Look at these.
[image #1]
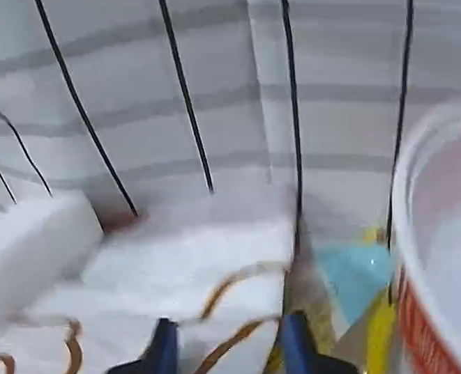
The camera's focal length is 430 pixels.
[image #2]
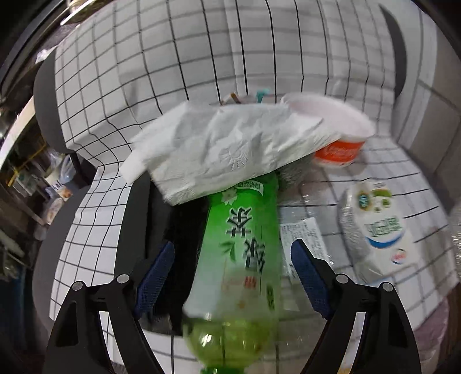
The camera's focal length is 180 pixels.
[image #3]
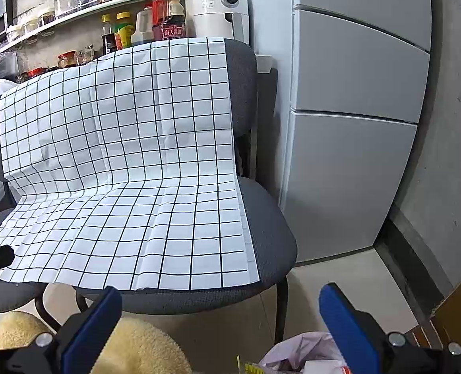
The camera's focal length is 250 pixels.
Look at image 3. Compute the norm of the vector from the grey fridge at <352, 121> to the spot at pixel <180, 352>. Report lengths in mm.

674

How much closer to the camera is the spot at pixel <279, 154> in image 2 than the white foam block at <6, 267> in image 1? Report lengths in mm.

42

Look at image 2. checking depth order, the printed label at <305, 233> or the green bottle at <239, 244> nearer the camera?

green bottle

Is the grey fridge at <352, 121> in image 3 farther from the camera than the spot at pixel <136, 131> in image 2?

Yes

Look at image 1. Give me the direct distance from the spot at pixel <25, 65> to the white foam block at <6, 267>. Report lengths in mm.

91

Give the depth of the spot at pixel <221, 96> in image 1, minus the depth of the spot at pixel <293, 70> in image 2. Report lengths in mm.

-33

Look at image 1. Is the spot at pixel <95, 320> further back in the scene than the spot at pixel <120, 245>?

No

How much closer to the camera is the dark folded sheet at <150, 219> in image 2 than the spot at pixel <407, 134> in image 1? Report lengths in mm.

36

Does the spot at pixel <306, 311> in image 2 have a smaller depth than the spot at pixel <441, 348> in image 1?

No

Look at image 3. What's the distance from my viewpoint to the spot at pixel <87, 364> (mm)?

58

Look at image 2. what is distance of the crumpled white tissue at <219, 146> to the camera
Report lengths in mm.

112

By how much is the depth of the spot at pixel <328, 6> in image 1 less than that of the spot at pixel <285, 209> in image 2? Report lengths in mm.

42

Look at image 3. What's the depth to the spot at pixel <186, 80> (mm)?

549

